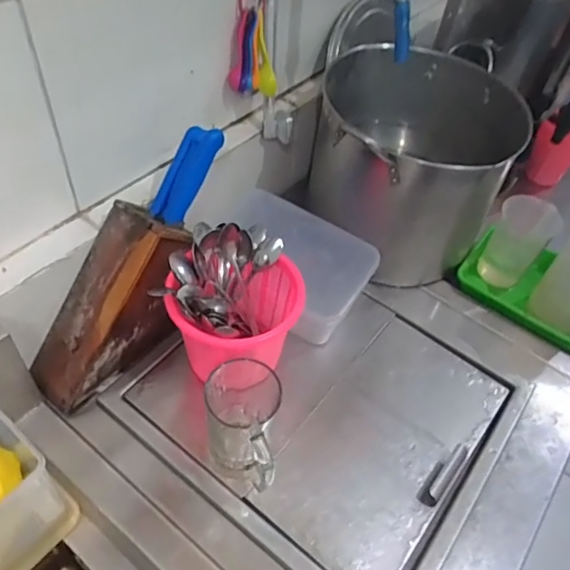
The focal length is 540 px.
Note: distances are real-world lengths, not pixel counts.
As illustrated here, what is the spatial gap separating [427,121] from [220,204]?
417 mm

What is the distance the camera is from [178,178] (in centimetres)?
68.5

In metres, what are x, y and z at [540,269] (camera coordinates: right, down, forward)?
(0.447, -0.028, 0.946)

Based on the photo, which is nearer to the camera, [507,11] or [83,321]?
[83,321]

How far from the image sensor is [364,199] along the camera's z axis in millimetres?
864

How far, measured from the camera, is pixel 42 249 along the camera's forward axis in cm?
65.1

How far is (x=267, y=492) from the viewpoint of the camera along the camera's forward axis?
0.63 metres

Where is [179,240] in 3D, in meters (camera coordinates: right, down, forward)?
(-0.132, -0.056, 0.676)

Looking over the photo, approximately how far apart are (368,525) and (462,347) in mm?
303

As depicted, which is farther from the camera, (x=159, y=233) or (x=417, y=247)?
(x=417, y=247)

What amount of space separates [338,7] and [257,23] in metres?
0.26

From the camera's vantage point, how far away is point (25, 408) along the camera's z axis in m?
0.66

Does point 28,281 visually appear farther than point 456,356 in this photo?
No

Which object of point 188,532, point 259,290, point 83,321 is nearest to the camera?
point 188,532

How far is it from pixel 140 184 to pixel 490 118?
597 millimetres

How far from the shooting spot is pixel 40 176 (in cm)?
63.0

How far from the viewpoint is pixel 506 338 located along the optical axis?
83.4cm

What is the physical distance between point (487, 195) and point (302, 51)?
0.41m

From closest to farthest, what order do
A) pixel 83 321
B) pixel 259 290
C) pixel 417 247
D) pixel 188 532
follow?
pixel 188 532
pixel 83 321
pixel 259 290
pixel 417 247

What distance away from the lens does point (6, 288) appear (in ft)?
1.98

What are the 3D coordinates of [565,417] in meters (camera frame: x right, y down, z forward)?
(0.393, 0.186, 0.758)

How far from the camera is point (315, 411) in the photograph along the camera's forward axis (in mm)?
709

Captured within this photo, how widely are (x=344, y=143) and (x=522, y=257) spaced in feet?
1.16
